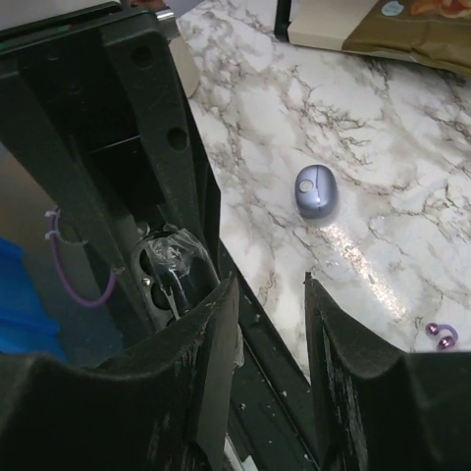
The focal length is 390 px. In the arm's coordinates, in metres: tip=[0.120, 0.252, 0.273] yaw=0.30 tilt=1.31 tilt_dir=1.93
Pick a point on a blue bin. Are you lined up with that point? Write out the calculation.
Blue bin: pixel (10, 321)
Going straight down, the gripper lands at: (341, 363)
Offset right in the image ≈ -0.333 m
Offset up in the image ≈ 0.043 m
Image right, in the arm's axes = (cos(yaw), sin(yaw)) = (cos(0.30), sin(0.30)) = (0.955, 0.296)
Image up, in the arm's axes = (-sin(yaw), cos(yaw)) = (-0.296, 0.955)
Move = offset right · image right + offset up · image up = -0.333 · (0.955, 0.296) + 0.043 · (-0.296, 0.955) = (-0.331, -0.058) m
Target = tip + move = (0.120, 0.252) + (-0.331, -0.058) = (-0.211, 0.194) m
Length of the move = √((-0.331)² + (-0.058)²) = 0.336 m
Lined up (within 0.02 m)? 0.336 ≥ 0.02, so no
